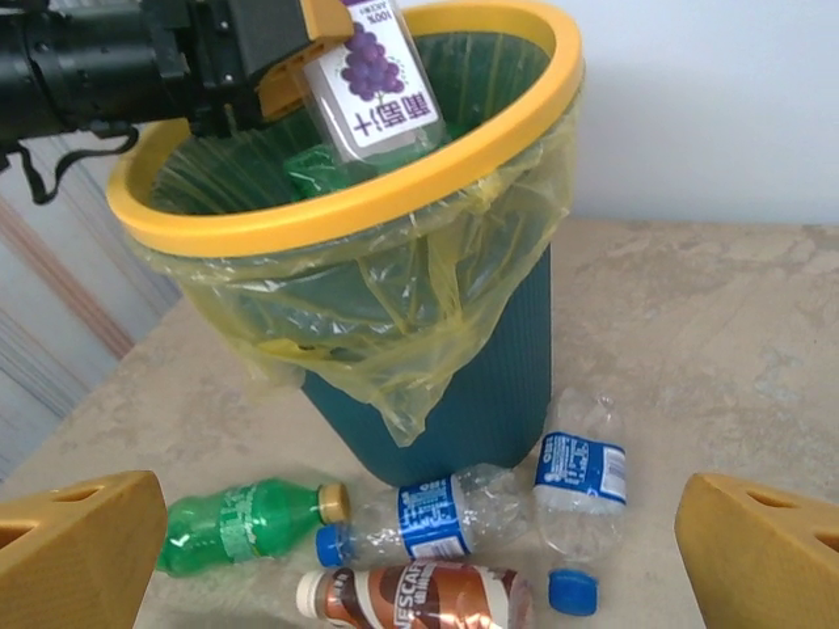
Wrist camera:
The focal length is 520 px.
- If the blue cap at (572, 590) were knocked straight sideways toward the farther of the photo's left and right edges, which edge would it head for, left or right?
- left
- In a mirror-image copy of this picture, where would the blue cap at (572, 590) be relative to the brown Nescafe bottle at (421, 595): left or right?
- left
